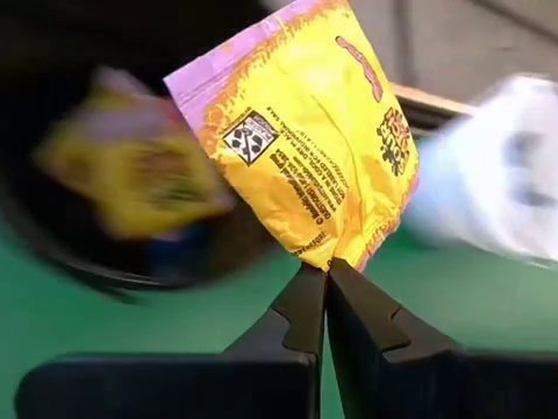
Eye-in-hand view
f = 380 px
[request] What's the depth of the point at (136, 217) in this frame (inches)?
[reply] 8.9 inches.
[request] Depth of the point at (186, 346) from the viewer (inches)?
[reply] 10.0 inches.
[request] Pick the nearer of the point at (162, 214) and the point at (300, 324).
[reply] The point at (300, 324).
